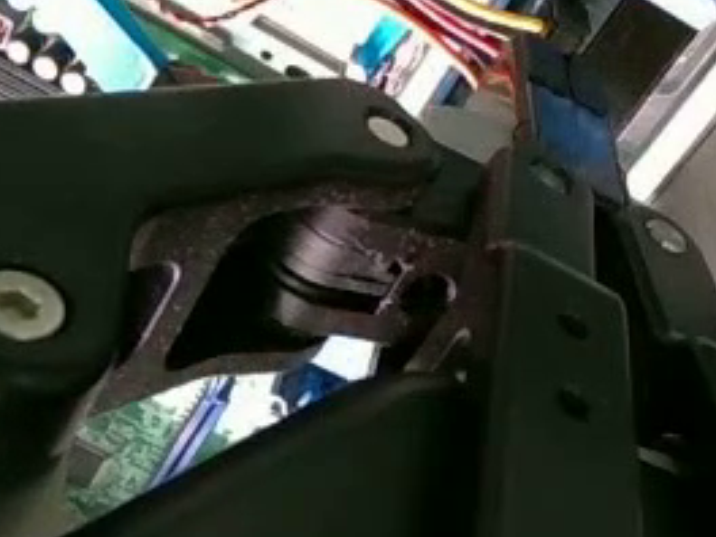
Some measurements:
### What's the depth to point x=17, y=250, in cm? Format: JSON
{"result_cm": 7.8}

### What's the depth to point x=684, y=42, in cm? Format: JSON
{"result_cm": 16.1}

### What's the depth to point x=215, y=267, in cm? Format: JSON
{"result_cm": 10.4}

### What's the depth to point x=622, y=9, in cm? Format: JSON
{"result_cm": 15.9}

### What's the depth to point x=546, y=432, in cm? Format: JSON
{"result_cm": 8.0}

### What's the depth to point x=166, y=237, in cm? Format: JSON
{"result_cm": 9.3}

